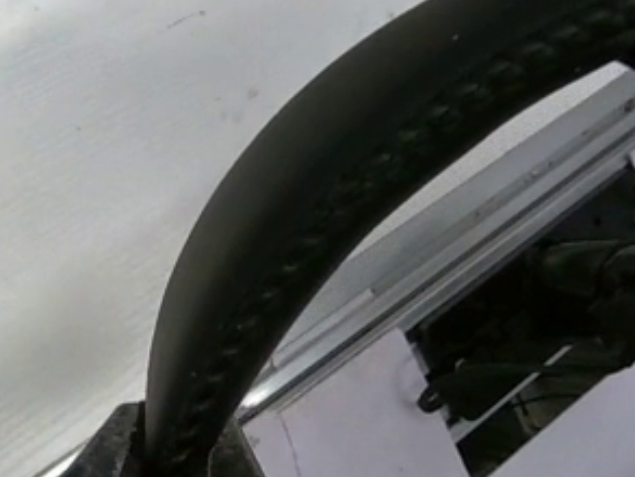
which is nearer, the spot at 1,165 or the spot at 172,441 The spot at 172,441
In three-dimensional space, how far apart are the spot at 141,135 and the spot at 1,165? About 7.2 cm
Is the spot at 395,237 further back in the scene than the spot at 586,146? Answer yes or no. No
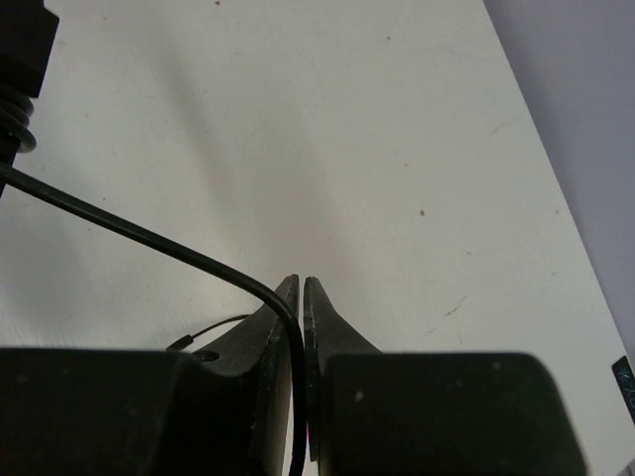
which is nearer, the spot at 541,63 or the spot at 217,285 The spot at 217,285
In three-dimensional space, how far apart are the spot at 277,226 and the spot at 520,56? About 39.9 cm
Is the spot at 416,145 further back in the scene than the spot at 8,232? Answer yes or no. Yes
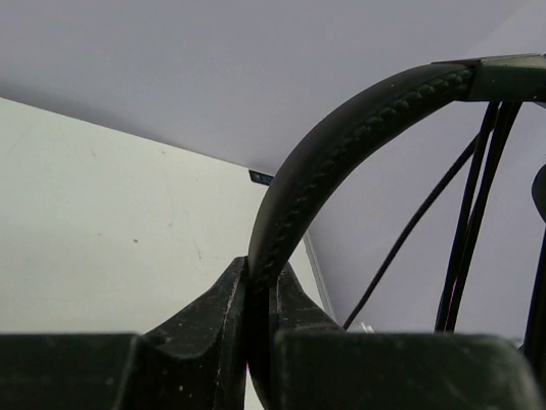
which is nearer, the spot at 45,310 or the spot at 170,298 The spot at 45,310
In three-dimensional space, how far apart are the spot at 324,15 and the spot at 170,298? About 49.3 cm
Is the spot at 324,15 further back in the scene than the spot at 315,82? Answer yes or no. No
